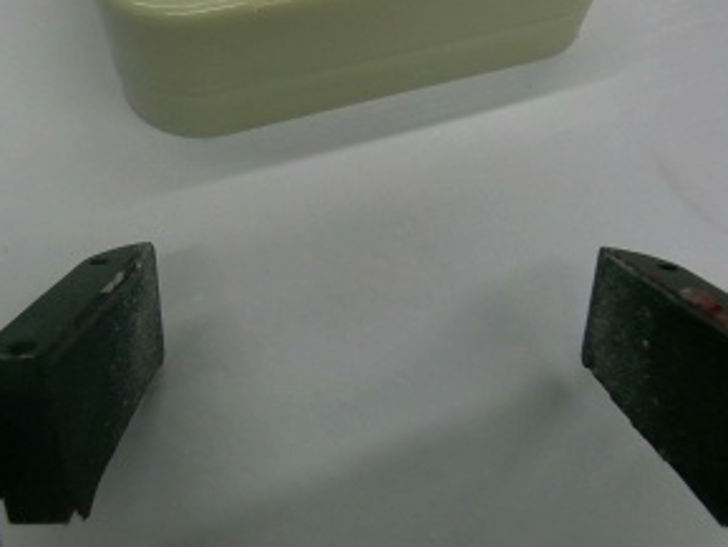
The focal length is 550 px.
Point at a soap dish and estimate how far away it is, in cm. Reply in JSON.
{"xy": [248, 56], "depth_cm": 11.1}
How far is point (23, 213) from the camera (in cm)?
11.7
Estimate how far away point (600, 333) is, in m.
0.088
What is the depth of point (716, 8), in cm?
15.5
